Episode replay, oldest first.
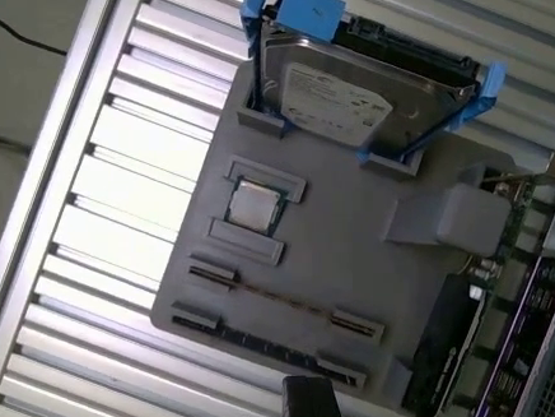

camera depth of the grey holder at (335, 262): 36.5 centimetres.
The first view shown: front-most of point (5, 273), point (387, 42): Point (387, 42).
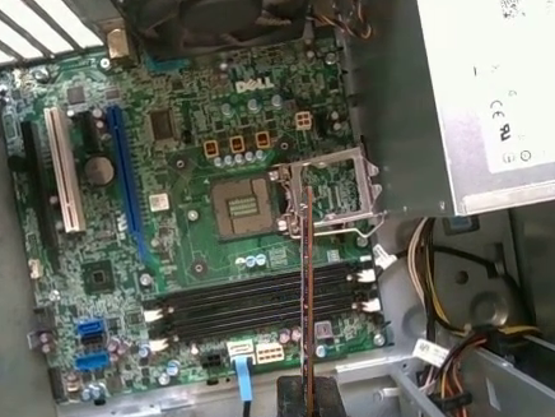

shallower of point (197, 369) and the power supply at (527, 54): The power supply at (527, 54).
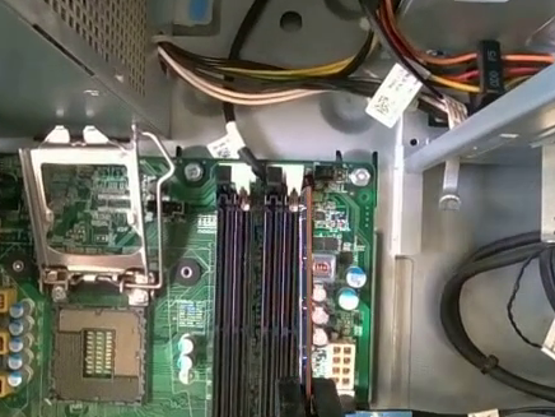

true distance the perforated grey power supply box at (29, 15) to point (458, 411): 22.6 centimetres.
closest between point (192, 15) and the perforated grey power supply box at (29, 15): The perforated grey power supply box at (29, 15).
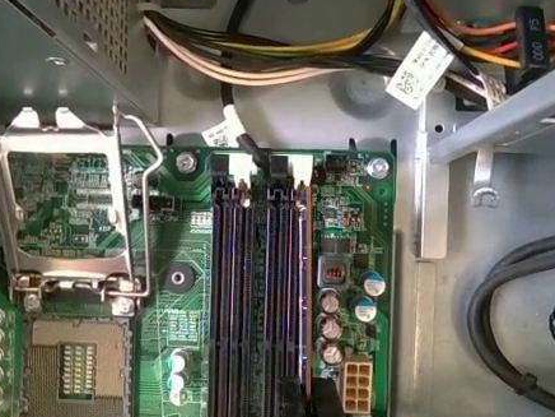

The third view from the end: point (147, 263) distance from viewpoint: 35.5 centimetres.
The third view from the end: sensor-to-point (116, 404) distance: 36.2 centimetres.
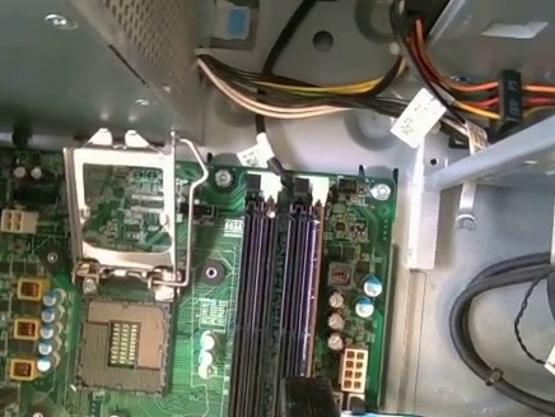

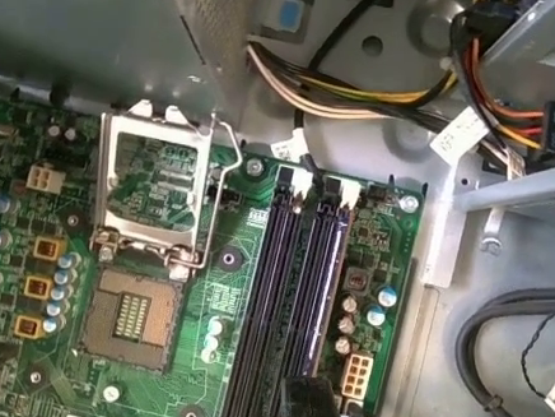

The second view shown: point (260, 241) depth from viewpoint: 35.8 centimetres.
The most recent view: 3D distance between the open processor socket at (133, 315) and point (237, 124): 10.0 centimetres.
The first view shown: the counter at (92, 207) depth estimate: 37.2 centimetres.
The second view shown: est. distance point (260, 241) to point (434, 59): 18.1 centimetres.
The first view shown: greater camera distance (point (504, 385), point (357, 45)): Point (504, 385).
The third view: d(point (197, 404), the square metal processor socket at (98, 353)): 4.9 centimetres.
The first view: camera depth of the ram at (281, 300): 36.0 centimetres.
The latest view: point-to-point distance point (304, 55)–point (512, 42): 10.0 centimetres.
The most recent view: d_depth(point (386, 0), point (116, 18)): 11.6 centimetres.
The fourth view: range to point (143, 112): 18.0 centimetres.
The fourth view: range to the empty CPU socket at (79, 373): 18.7 centimetres.
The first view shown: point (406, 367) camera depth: 34.4 centimetres.
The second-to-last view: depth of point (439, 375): 23.9 centimetres.
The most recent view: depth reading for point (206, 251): 22.3 centimetres.
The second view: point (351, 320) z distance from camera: 35.8 centimetres.
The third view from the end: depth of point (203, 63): 18.6 centimetres.
